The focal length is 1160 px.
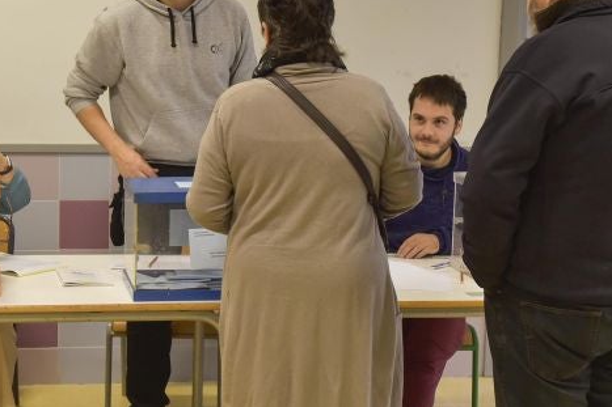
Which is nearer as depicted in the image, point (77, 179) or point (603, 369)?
point (603, 369)

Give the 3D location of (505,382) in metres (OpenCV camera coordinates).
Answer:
(0.38, 0.35, 2.27)

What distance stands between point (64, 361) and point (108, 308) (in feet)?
4.92

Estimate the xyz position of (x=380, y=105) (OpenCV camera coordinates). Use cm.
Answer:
(15, -20, 237)

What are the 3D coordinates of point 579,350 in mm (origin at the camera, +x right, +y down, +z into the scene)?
(499, 269, 2163)

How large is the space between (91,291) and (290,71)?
904mm

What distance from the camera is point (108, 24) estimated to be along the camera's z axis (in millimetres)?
3322

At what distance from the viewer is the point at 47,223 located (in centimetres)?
409

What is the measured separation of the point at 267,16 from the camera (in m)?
2.36

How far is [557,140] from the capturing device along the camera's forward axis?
211cm

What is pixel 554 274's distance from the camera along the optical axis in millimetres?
2150

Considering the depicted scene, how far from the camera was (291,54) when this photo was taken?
92.2 inches

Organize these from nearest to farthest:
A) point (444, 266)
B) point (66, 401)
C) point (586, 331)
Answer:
point (586, 331) < point (444, 266) < point (66, 401)

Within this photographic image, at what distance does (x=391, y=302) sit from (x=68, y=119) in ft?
6.23

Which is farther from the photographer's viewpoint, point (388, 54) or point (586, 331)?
point (388, 54)

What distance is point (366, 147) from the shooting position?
236 cm

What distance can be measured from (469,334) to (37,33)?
69.9 inches

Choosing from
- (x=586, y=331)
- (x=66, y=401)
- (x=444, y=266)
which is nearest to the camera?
(x=586, y=331)

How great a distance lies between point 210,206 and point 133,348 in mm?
1219

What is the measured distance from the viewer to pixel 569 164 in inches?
83.0

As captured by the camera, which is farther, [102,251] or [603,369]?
[102,251]

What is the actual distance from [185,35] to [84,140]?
0.87 meters

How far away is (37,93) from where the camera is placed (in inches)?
157
